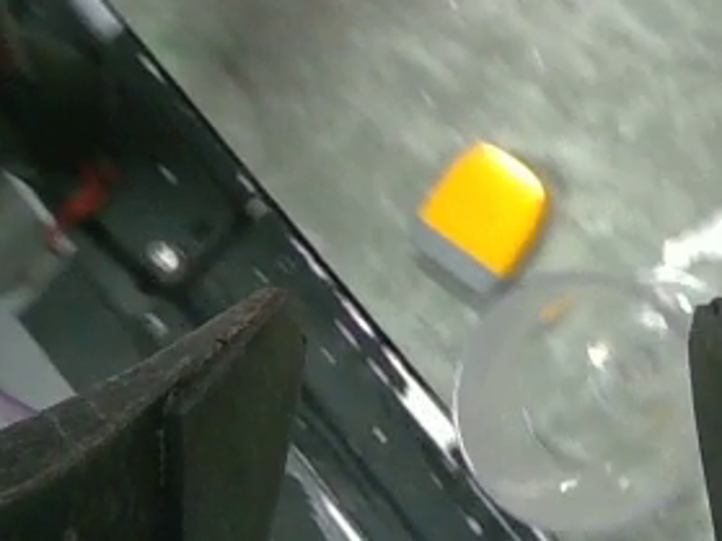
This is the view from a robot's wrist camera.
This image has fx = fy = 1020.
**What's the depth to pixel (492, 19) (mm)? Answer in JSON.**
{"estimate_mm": 429}

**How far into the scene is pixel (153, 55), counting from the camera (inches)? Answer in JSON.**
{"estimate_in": 19.2}

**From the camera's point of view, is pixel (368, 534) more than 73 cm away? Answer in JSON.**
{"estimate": false}

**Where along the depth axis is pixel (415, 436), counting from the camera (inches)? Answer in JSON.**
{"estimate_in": 17.1}

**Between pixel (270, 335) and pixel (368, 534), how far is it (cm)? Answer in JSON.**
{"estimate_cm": 31.5}

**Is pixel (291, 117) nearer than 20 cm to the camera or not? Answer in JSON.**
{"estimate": false}

